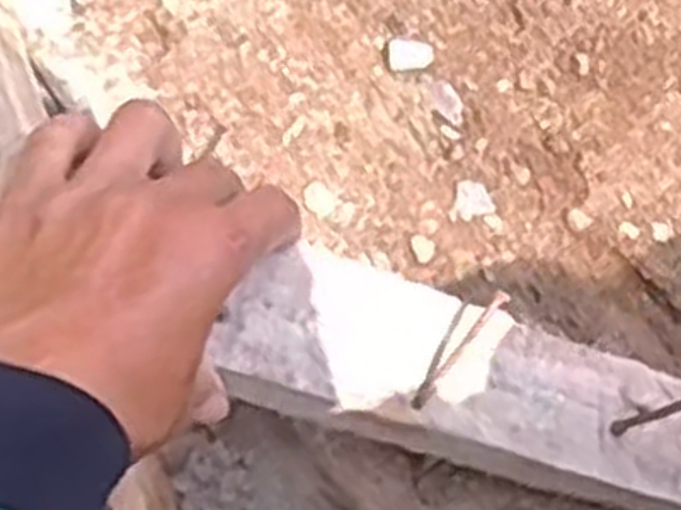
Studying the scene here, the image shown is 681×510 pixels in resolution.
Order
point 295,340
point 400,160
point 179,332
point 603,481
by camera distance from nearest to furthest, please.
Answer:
point 179,332, point 295,340, point 603,481, point 400,160

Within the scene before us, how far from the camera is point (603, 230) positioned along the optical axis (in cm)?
62.5

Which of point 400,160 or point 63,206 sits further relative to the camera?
point 400,160

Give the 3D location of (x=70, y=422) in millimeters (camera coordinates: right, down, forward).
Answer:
(-70, 44, 332)

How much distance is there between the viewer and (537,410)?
20.01 inches

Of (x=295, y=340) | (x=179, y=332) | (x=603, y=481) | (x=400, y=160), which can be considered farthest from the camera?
(x=400, y=160)

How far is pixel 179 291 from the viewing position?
0.370 meters

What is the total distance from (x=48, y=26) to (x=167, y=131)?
0.249 m

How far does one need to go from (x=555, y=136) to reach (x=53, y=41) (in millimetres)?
259

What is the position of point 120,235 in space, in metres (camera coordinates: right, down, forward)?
(-0.065, -0.006, 0.373)

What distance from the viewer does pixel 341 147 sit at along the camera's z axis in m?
0.624

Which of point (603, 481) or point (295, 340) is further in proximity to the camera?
point (603, 481)

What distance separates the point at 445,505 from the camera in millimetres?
574

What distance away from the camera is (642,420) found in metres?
0.527

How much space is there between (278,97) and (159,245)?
0.886ft

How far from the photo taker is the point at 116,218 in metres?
0.377

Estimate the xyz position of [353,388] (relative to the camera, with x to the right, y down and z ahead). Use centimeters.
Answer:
(0.5, 5.1, 47.1)

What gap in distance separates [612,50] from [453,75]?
84mm

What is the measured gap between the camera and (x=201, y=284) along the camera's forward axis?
376mm

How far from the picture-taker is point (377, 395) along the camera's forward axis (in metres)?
0.476

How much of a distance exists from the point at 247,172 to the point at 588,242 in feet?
0.573

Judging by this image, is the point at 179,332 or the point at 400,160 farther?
the point at 400,160
